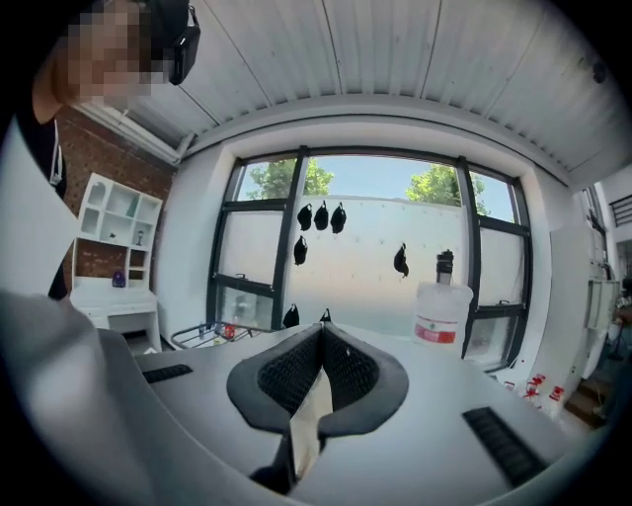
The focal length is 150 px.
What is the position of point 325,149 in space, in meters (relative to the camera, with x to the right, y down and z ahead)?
(0.014, -1.093, 1.404)

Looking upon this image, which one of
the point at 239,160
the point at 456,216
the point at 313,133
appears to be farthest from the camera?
the point at 239,160

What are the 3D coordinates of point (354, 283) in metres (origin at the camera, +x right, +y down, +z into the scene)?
(0.253, 0.257, 1.235)

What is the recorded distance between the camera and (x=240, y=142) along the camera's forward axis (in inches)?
52.87

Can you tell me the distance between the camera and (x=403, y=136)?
1.089 m

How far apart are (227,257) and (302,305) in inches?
39.40

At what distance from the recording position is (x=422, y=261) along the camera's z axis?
44.74 inches

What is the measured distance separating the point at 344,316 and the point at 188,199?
2180mm

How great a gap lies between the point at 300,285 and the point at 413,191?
1361 millimetres

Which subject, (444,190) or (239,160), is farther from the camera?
(239,160)

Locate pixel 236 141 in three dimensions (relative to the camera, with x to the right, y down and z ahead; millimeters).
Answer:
(-992, -1258, 1322)

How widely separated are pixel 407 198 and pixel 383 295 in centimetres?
90.3

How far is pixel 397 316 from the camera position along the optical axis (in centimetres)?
113.1

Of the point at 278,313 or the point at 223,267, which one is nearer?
the point at 278,313

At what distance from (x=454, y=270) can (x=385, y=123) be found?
55.64 inches

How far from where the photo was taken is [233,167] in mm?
1585

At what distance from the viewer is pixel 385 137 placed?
3.792 ft

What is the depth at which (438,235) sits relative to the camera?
1.125 m

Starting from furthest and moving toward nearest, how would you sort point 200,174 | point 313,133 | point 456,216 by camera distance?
point 200,174
point 313,133
point 456,216

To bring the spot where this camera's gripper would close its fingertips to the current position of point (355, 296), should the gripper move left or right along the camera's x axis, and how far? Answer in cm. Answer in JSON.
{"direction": "right", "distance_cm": 27.7}

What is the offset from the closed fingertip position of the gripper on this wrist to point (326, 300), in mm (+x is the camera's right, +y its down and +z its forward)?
(28, 367, 1159)

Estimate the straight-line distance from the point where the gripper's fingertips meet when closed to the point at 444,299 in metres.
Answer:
0.693

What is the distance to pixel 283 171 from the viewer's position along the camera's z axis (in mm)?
1503

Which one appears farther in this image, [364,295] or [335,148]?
[335,148]

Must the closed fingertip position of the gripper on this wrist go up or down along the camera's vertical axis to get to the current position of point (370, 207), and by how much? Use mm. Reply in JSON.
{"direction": "up", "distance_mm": 461}

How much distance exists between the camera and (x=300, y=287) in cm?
132.3

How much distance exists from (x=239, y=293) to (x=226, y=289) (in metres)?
0.207
